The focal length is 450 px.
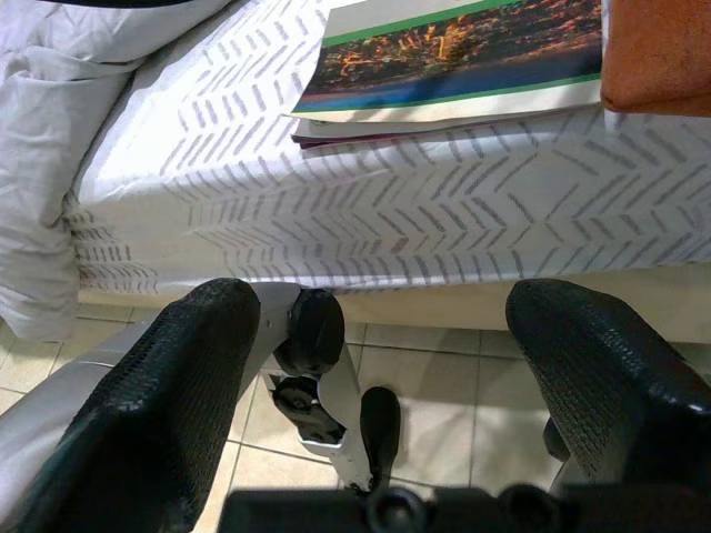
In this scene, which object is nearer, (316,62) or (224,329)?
(224,329)

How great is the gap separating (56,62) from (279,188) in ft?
0.880

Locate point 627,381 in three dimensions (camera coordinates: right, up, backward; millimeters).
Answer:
(38, -17, -63)

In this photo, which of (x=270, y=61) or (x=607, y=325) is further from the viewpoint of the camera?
(x=270, y=61)

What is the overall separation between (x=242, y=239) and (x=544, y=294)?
0.379 m

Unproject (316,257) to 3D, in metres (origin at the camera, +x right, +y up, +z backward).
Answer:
(-0.038, 0.005, -0.420)

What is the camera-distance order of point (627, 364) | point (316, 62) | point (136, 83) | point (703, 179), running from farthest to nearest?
point (136, 83) > point (316, 62) > point (703, 179) > point (627, 364)

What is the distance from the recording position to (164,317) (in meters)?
0.076

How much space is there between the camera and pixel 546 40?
0.863 feet

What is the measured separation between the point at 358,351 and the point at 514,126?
549 millimetres

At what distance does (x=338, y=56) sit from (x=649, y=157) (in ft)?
0.723

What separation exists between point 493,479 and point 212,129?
559 mm

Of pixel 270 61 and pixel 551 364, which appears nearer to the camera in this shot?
pixel 551 364

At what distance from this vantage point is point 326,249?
1.325 ft

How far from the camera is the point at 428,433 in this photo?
0.662 meters

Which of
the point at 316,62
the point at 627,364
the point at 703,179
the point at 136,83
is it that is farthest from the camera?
the point at 136,83

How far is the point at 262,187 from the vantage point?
36.2 centimetres

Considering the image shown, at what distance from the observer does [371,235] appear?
14.47 inches

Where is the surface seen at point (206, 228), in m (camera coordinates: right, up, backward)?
(-0.150, 0.033, -0.442)

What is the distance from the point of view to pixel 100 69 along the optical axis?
1.411 feet

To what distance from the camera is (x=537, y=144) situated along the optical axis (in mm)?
256

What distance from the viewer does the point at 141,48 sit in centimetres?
43.9

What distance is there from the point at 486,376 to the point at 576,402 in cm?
62.3
